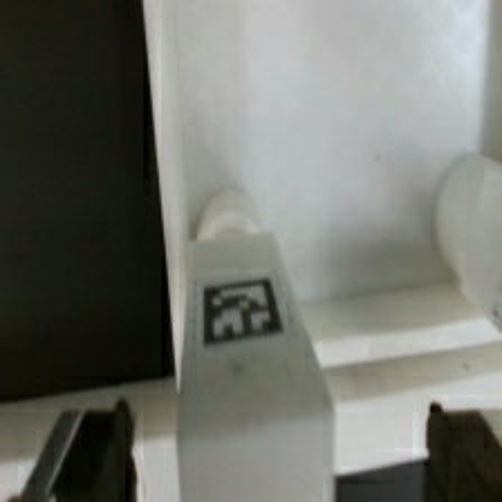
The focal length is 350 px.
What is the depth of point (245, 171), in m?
0.166
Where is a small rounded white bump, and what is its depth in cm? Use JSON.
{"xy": [225, 218], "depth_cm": 14.6}
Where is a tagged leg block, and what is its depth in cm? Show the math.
Pixel: (243, 337)
Edges: (182, 368), (319, 368)
Span in the image = 319 - 182 = 137 px
True span ≈ 3.2 cm
Distance from the camera = focal length · true span / span in the image = 350 · 3.2 / 137 = 8.2 cm
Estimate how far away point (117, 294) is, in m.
0.172
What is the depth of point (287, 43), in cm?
15.7
